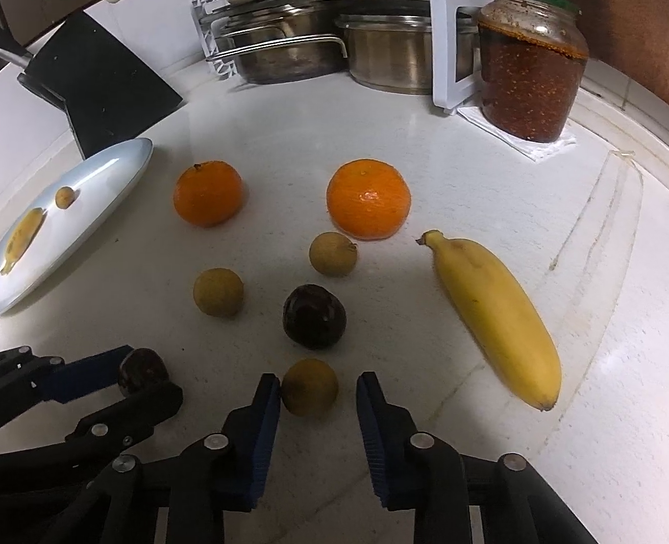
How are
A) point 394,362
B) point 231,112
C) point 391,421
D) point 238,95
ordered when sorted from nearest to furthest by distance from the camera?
point 391,421, point 394,362, point 231,112, point 238,95

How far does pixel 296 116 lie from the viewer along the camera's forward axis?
0.961ft

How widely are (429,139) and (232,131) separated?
19.5 cm

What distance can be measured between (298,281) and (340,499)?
4.25 inches

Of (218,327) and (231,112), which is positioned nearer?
(218,327)

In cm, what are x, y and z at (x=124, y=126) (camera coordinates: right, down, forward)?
(-28.7, -21.2, 33.5)

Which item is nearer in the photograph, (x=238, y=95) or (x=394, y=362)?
(x=394, y=362)

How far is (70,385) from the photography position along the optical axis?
10.1cm

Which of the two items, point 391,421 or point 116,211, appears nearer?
point 391,421

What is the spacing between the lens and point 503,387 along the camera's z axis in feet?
0.386

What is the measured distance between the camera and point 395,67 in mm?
281

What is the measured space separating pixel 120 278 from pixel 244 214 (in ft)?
0.333

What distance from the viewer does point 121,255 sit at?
201mm

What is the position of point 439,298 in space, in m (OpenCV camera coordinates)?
(0.052, 0.012, 0.149)

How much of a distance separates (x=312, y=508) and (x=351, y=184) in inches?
5.88

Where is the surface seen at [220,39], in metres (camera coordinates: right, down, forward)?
(-0.173, -0.380, 0.380)

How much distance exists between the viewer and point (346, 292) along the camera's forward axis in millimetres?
157

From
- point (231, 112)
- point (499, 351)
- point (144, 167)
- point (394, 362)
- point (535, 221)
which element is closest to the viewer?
point (499, 351)

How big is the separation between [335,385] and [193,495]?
0.072 meters

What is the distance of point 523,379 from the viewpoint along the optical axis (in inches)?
3.96

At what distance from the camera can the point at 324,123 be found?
0.898 feet

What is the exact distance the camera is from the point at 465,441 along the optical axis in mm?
107

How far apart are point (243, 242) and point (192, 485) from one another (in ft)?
0.497
